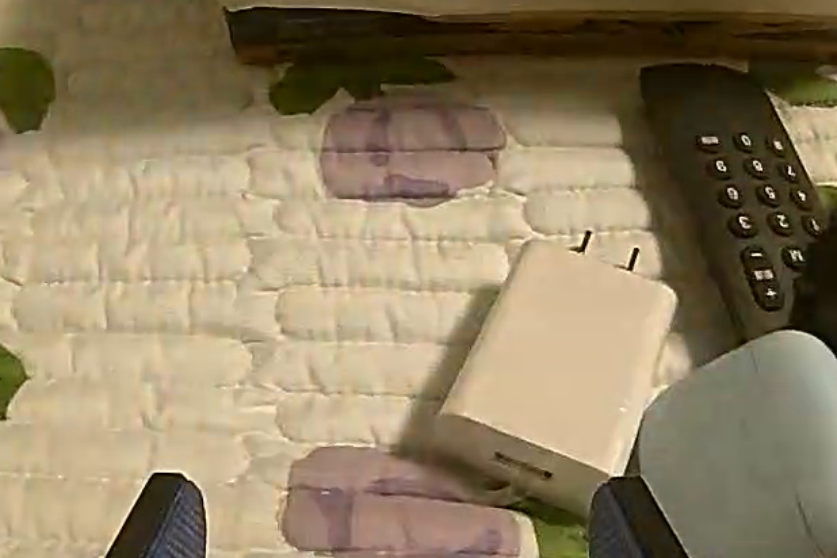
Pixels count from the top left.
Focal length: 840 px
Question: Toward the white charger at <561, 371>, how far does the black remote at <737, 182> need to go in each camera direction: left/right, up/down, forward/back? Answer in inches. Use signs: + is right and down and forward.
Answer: (-2.2, 1.8, -1.3)

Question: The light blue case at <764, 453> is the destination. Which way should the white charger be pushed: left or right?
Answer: right

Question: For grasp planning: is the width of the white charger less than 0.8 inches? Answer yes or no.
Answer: no

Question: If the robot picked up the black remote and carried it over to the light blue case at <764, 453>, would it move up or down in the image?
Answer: down

